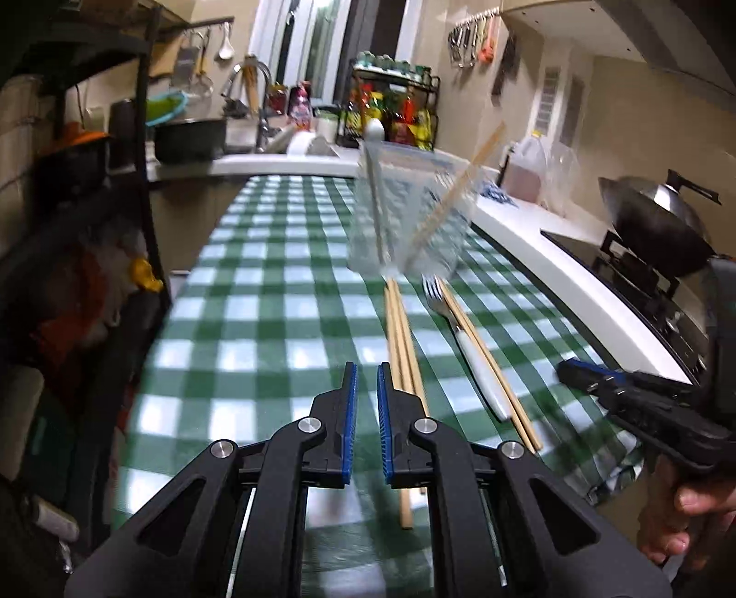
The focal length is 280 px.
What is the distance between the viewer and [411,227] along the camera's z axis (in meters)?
0.32

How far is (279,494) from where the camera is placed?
0.05 m

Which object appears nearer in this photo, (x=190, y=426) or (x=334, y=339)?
(x=190, y=426)

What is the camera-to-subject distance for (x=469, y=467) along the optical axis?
0.06 meters

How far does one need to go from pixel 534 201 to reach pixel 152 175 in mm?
1191

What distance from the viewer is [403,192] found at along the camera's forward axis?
0.29m

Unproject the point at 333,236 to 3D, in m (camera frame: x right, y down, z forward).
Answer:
(-0.053, -0.094, 0.414)

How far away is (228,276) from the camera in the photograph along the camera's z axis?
0.961 ft

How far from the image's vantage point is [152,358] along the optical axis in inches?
7.13

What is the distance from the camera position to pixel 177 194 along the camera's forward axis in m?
0.62

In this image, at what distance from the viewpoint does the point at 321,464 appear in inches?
2.63

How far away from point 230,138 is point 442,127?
0.93 m

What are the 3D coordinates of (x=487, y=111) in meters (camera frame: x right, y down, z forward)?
(0.411, -0.650, 0.759)

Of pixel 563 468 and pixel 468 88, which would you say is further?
pixel 468 88

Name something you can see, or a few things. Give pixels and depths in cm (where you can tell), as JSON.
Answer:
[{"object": "dark shelf rack", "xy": [91, 183]}, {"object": "green checked tablecloth", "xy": [275, 322], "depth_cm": 24.7}, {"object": "white-handled fork", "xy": [460, 331], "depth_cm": 27.0}, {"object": "wok", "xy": [658, 220]}, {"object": "clear plastic container", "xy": [409, 215]}]

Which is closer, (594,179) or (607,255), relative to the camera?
(607,255)

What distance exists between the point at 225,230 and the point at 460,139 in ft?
3.05

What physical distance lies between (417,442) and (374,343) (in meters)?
0.17
